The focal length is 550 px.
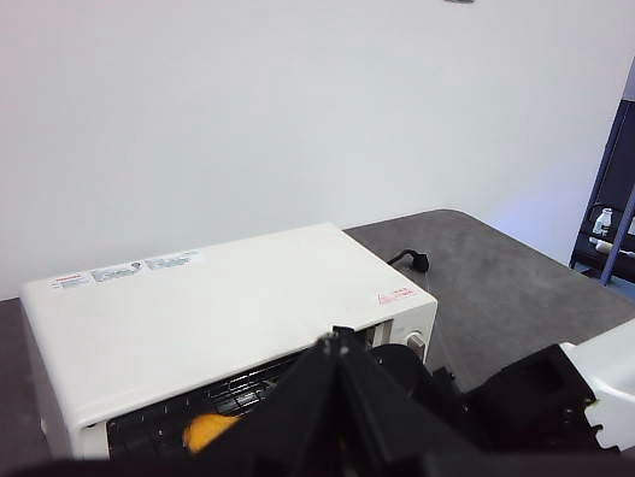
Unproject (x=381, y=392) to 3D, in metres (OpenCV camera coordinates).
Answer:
(0.011, 0.027, 0.097)

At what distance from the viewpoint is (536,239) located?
1.60 metres

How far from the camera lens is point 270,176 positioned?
993 mm

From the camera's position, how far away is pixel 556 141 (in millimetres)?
1429

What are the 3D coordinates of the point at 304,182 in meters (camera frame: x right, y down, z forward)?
(-0.025, -0.107, 1.040)

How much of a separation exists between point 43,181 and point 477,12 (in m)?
0.84

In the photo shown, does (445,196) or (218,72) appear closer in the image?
(218,72)

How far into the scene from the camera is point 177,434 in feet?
1.55

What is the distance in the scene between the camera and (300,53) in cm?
91.2

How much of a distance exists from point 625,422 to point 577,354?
1.87 inches

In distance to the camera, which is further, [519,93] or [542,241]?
[542,241]

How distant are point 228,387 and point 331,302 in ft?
0.43

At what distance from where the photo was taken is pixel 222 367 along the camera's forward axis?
0.44 meters

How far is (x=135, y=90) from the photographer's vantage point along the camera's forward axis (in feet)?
2.62

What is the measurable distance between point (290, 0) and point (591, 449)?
2.502 ft

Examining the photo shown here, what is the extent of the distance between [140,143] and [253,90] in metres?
0.20

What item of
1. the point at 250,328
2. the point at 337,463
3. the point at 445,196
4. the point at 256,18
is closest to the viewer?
the point at 337,463

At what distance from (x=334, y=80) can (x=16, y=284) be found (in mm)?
608

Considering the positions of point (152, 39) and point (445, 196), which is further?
point (445, 196)

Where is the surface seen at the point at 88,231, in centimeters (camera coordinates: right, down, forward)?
(-35.1, -1.0, 85.7)

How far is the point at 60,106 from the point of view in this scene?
2.474 ft

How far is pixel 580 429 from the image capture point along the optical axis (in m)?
0.32

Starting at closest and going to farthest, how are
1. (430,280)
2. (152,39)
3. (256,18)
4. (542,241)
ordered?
(152,39)
(256,18)
(430,280)
(542,241)
